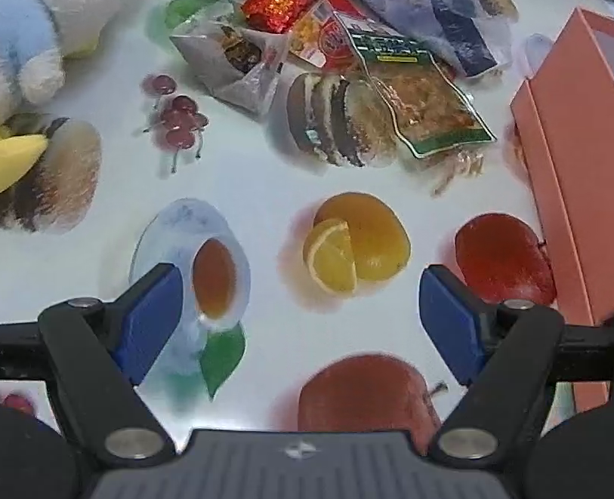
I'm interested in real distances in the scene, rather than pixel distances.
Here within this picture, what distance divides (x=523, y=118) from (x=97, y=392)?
0.464m

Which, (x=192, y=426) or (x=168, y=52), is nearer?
(x=192, y=426)

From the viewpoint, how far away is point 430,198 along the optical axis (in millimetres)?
403

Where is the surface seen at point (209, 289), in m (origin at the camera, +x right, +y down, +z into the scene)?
(-0.056, 0.024, 0.324)

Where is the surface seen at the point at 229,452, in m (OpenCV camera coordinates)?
(-0.009, 0.025, 0.064)

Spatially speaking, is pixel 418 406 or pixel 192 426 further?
pixel 418 406

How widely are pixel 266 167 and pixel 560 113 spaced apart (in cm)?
23.5

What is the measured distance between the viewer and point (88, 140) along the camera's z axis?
35.3 centimetres

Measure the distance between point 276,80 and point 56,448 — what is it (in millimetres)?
372

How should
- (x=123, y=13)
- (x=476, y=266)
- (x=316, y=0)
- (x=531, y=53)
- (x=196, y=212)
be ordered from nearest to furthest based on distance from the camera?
(x=196, y=212)
(x=476, y=266)
(x=123, y=13)
(x=316, y=0)
(x=531, y=53)

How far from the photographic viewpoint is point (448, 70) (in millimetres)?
483

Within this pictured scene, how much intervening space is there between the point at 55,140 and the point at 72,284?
0.108 meters

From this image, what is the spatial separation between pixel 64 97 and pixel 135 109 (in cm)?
5.3

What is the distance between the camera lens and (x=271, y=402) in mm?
297

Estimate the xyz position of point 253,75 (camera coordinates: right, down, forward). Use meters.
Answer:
(-0.038, -0.122, 0.386)

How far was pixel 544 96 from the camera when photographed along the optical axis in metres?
0.433

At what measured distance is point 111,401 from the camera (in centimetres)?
7.3

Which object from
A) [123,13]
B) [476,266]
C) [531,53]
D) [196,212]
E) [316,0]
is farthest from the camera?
[531,53]

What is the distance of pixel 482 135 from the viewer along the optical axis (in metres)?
0.440

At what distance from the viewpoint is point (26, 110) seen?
0.350 meters

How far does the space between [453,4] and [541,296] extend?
271 mm

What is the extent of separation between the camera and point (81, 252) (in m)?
0.313

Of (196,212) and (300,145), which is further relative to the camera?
(300,145)
